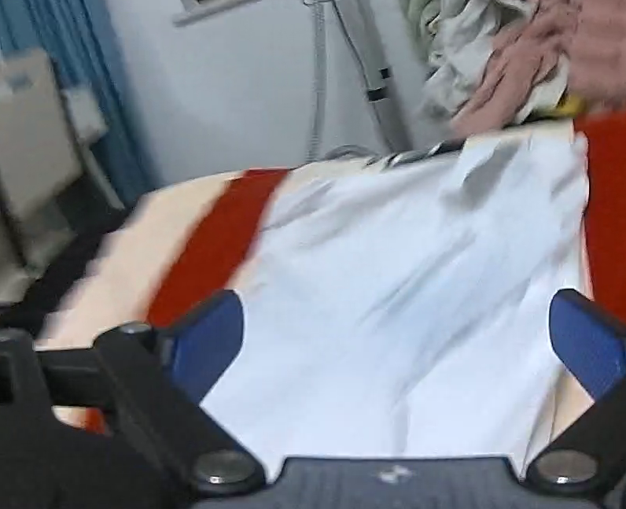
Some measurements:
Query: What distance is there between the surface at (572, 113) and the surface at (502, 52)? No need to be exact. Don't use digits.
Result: twenty centimetres
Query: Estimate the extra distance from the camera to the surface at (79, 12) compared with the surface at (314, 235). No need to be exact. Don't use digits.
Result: one hundred twenty-three centimetres
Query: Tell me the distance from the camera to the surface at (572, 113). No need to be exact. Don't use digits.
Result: ninety-seven centimetres
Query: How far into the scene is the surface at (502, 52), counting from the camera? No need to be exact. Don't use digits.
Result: one hundred six centimetres
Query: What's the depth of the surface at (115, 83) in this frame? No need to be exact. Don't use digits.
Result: one hundred eighty-four centimetres
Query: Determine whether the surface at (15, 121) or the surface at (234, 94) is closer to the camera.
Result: the surface at (15, 121)
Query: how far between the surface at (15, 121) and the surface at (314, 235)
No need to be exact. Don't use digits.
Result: one hundred ten centimetres
